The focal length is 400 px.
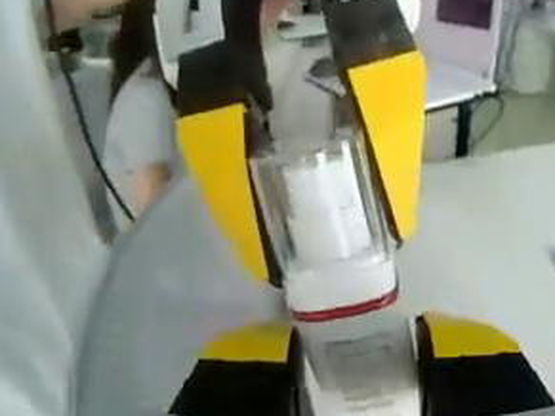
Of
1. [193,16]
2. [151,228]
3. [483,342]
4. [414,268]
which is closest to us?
[483,342]

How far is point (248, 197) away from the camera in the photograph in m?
0.101

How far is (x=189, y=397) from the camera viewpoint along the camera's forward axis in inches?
2.99

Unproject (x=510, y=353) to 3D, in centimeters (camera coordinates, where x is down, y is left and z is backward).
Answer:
(3.6, -5.1, -7.9)

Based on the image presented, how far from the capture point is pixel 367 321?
0.095 meters

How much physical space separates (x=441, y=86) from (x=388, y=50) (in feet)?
2.163

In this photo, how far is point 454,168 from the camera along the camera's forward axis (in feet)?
2.247

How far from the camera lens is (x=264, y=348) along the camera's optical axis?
9.9cm

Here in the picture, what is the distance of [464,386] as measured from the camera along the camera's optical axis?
0.237ft

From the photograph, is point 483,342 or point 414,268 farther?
point 414,268

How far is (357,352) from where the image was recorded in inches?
3.86

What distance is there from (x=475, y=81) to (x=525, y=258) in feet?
1.260

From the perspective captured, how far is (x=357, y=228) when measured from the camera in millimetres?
91

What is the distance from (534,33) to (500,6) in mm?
3170

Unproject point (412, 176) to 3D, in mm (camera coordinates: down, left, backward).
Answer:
(-7, -33, -95)

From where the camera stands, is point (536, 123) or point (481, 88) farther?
point (536, 123)

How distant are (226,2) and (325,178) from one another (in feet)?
0.226

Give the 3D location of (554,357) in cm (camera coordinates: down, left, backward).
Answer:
(16.1, -25.7, -31.0)

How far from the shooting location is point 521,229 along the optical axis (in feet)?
1.630

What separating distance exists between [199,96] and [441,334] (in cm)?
9.1

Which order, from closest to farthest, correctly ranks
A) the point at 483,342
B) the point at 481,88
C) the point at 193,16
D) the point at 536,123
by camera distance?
the point at 483,342
the point at 193,16
the point at 481,88
the point at 536,123

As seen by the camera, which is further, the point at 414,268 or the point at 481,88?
the point at 481,88
